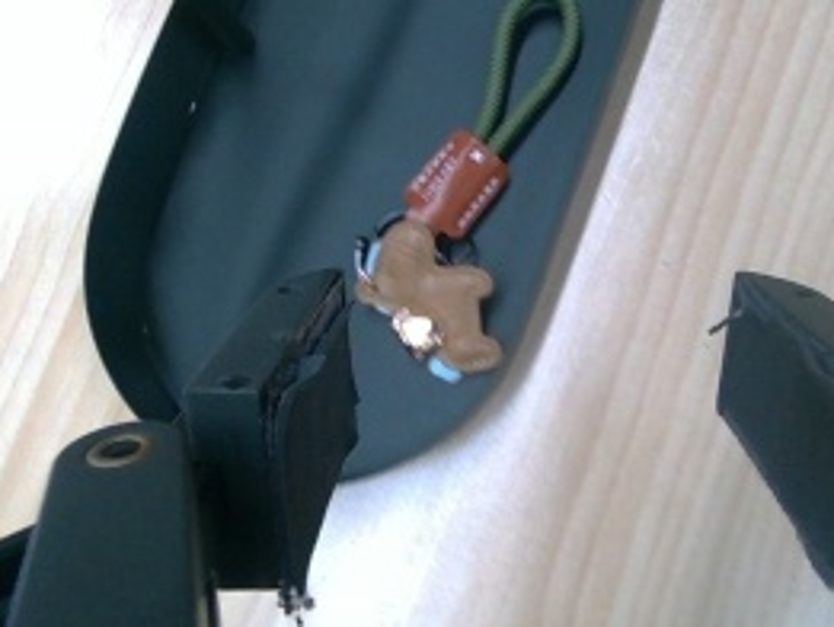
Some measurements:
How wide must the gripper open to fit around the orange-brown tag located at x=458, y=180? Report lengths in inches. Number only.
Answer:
1.3
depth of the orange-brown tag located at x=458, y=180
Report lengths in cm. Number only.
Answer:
24.2
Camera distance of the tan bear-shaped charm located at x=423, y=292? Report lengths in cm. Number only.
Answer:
23.7
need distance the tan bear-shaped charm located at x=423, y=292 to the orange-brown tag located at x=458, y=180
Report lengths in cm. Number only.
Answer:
4.1
